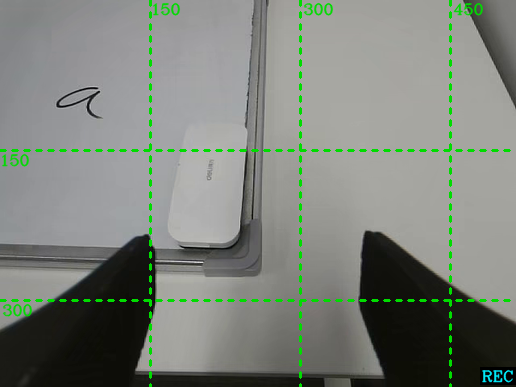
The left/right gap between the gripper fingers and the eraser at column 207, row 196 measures 1.5 inches left.
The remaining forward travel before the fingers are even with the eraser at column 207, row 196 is 8.1 inches.
